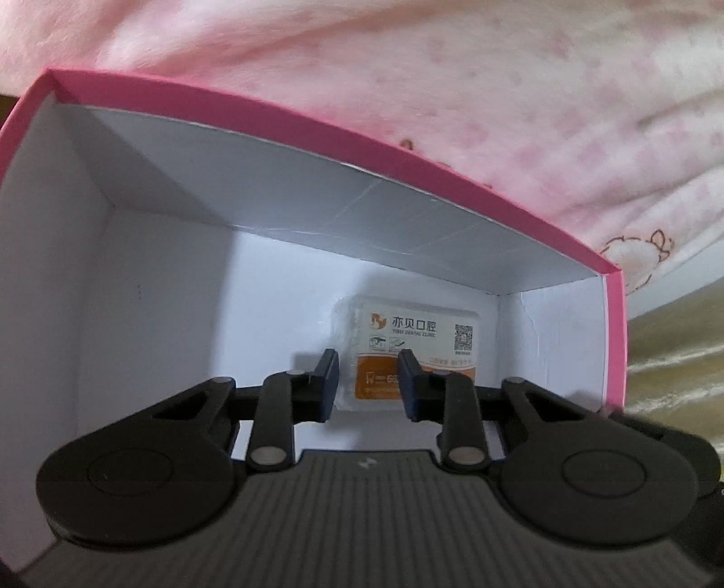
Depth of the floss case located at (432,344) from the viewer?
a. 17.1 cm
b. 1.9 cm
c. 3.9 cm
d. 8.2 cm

a

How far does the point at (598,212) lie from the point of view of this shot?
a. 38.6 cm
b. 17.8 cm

b

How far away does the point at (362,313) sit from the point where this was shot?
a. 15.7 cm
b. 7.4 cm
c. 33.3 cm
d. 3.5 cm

a

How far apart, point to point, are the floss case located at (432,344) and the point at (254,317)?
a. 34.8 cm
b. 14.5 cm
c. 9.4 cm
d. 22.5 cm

c

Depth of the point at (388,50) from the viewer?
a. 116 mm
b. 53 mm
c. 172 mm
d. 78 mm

a

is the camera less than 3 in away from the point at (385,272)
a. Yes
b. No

b

